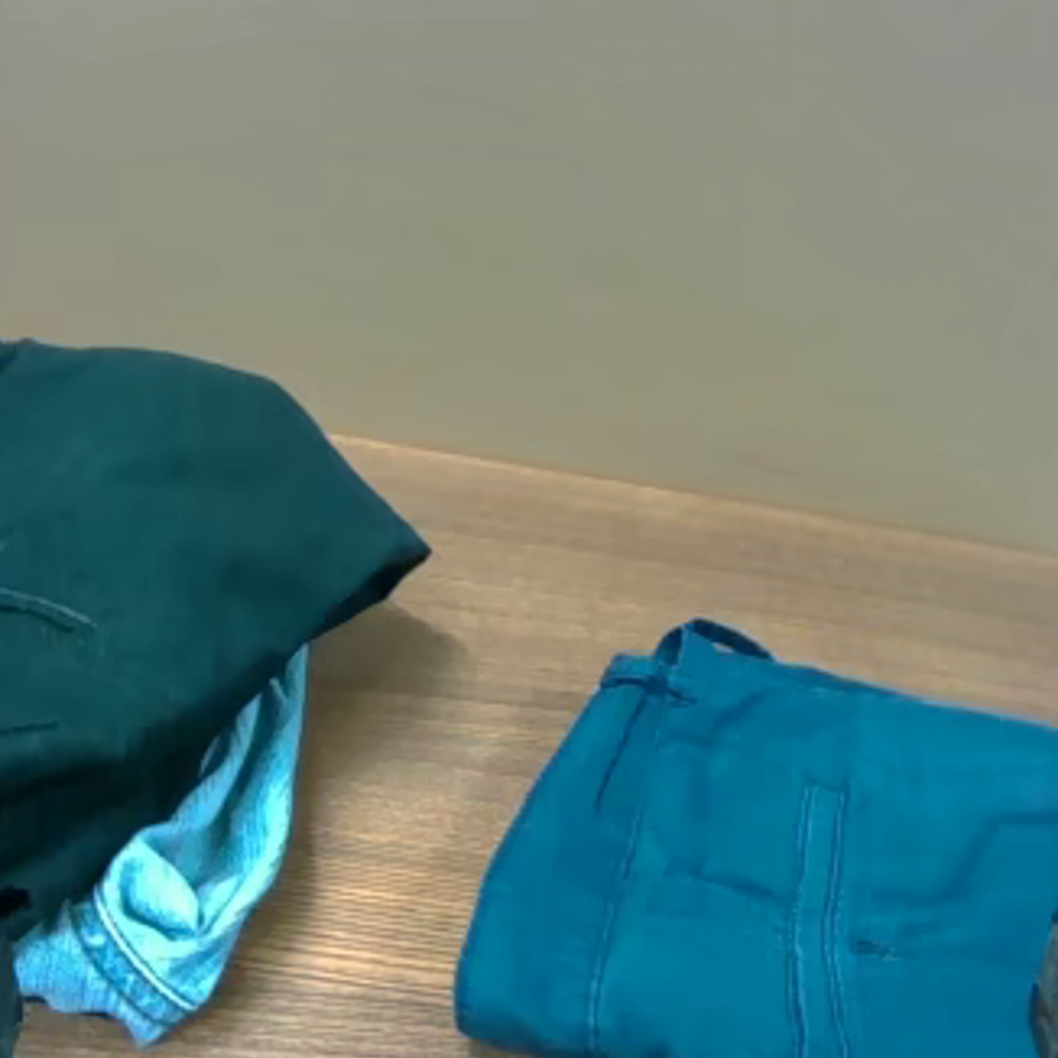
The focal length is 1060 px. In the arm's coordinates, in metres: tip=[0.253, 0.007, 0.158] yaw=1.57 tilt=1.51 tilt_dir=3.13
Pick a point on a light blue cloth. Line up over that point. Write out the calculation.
Light blue cloth: pixel (124, 959)
Where the gripper would land: below the image
Gap right in the image ≈ -0.073 m
Gap up in the image ≈ 0.109 m
Image right, in the arm's axes = (cos(yaw), sin(yaw)) = (cos(1.57), sin(1.57)) = (0.001, 1.000)
Image up, in the arm's axes = (-sin(yaw), cos(yaw)) = (-1.000, 0.001)
Move = gap right · image right + gap up · image up = -0.073 · (0.001, 1.000) + 0.109 · (-1.000, 0.001) = (-0.109, -0.073) m
New position = tip + move = (0.253, 0.007) + (-0.109, -0.073) = (0.144, -0.066) m
Length of the move = √((-0.109)² + (-0.073)²) = 0.131 m
Lined up before the move (within 0.02 m)? 0.131 ≥ 0.02, so no
